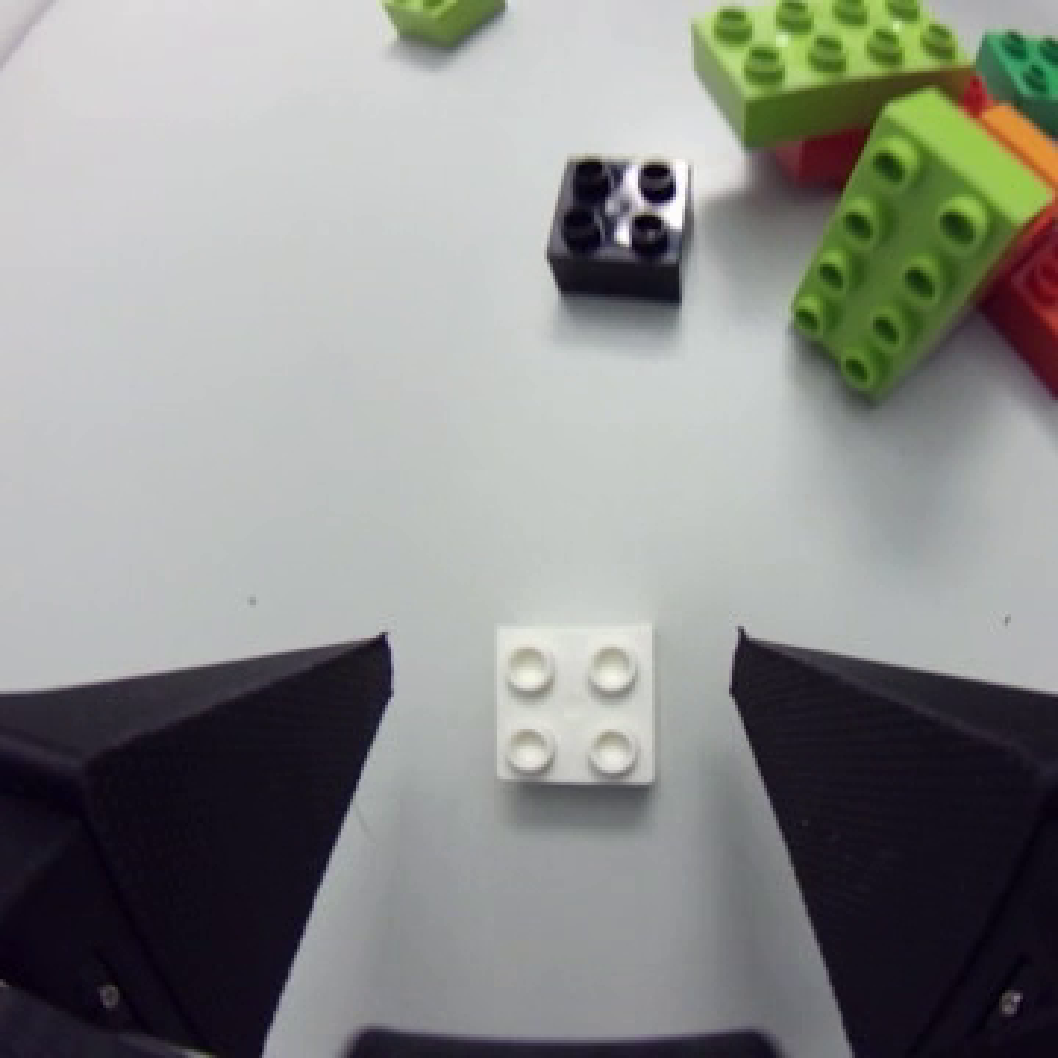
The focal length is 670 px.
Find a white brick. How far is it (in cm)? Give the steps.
Pixel: (574, 700)
Edges: (498, 705), (656, 705)
Size in pixels = 656 − 498 = 158 px
Real size ≈ 3.1 cm
Depth = focal length × real size ÷ size in pixels = 670 × 3.1 ÷ 158 = 13.1 cm
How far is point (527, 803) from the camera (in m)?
0.138
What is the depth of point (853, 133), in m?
0.133
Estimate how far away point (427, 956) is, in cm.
13.2
